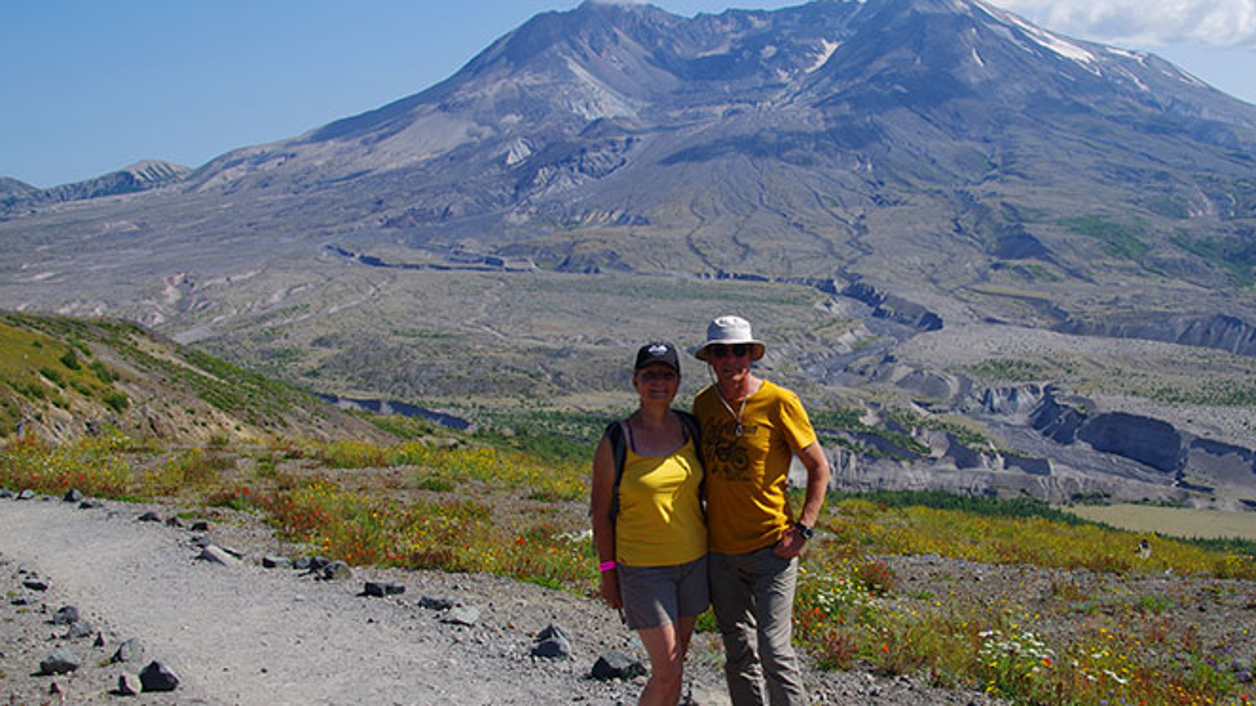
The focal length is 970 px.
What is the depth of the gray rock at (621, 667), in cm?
598.8
